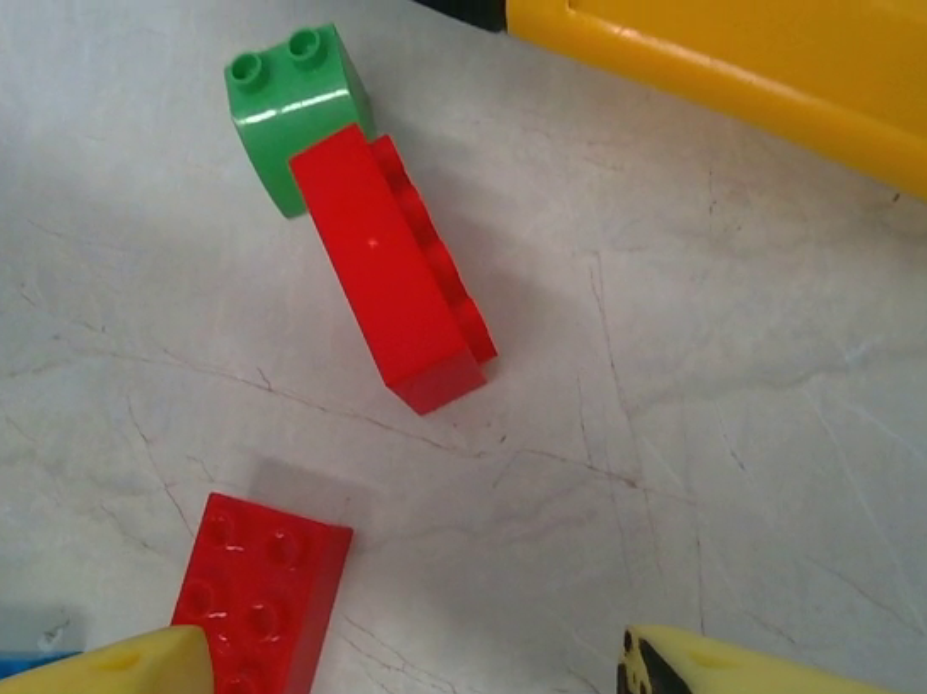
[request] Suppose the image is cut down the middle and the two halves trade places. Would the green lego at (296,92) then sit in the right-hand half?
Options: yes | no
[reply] yes
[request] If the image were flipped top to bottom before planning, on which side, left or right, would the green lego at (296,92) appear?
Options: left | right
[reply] left
